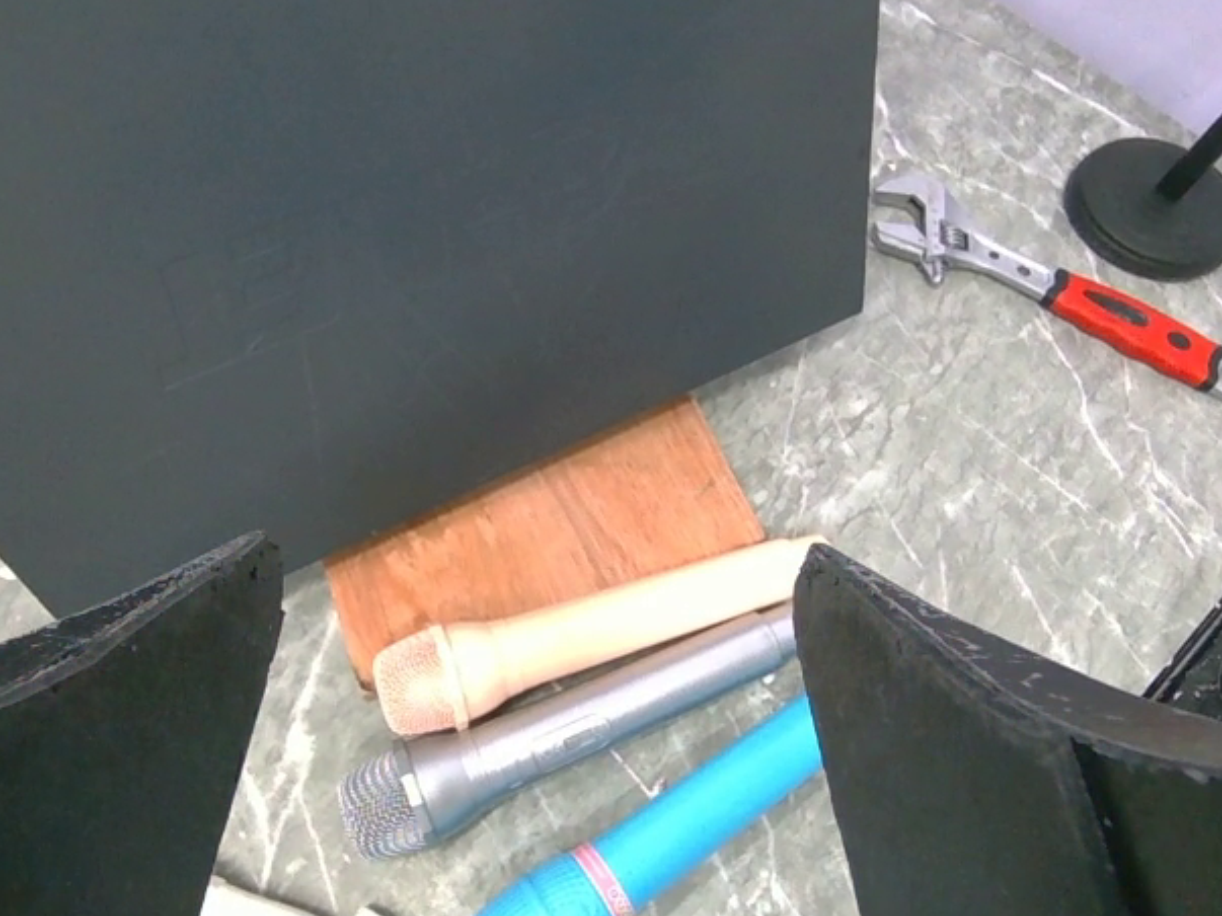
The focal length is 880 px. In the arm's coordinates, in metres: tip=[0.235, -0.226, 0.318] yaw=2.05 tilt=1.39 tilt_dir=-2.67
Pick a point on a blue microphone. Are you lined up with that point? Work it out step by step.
Blue microphone: at (584, 892)
Where the gripper would land, going straight down: (533, 789)
Offset right in the image ≈ 0.023 m
Offset up in the image ≈ -0.042 m
Image right, in the arm's axes = (cos(yaw), sin(yaw)) = (cos(2.05), sin(2.05)) = (-0.461, 0.887)
Image up, in the arm's axes = (-sin(yaw), cos(yaw)) = (-0.887, -0.461)
Move = offset right * image right + offset up * image up = 0.023 * (-0.461, 0.887) + (-0.042) * (-0.887, -0.461) = (0.027, 0.040) m
New position = tip + move = (0.235, -0.226) + (0.027, 0.040) = (0.262, -0.186) m
Distance to move = sqrt(0.027^2 + 0.040^2) = 0.048 m
Lined up (within 0.02 m)? 0.048 >= 0.02, so no
